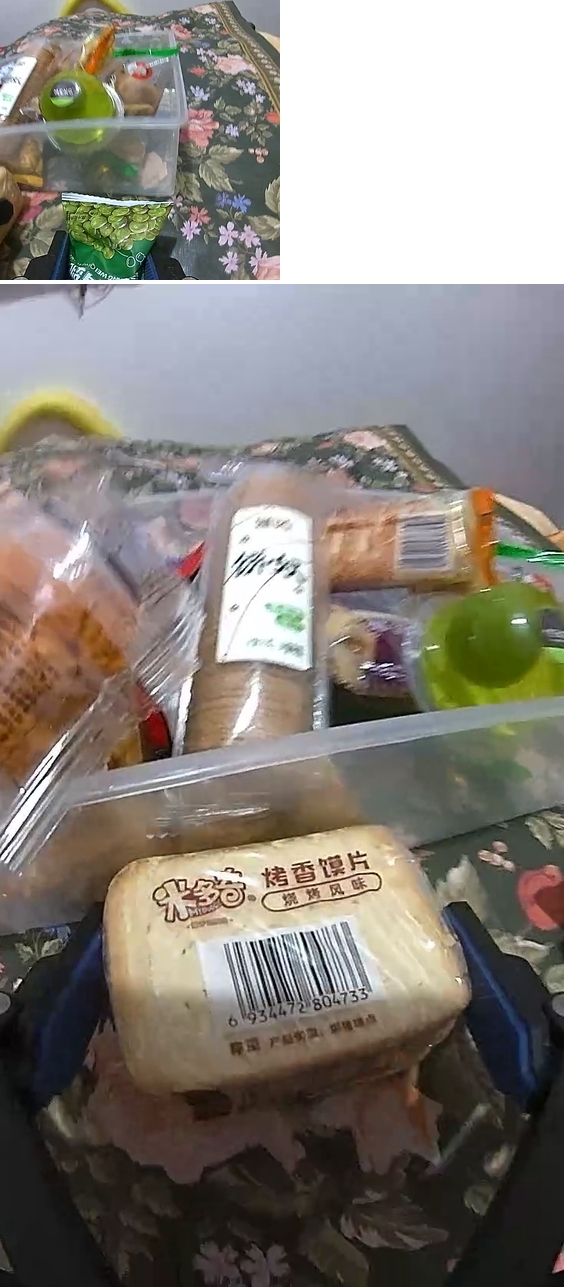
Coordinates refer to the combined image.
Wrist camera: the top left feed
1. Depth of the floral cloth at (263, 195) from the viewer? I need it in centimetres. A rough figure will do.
16 centimetres.
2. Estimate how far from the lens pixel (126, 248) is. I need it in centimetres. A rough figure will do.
10 centimetres.
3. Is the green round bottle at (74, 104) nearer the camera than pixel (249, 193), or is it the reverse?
The green round bottle at (74, 104).
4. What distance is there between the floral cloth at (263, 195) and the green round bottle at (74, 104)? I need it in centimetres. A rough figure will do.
14 centimetres.
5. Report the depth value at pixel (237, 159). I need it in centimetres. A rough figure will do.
19 centimetres.
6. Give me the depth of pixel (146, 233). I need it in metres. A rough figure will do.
0.10 metres.
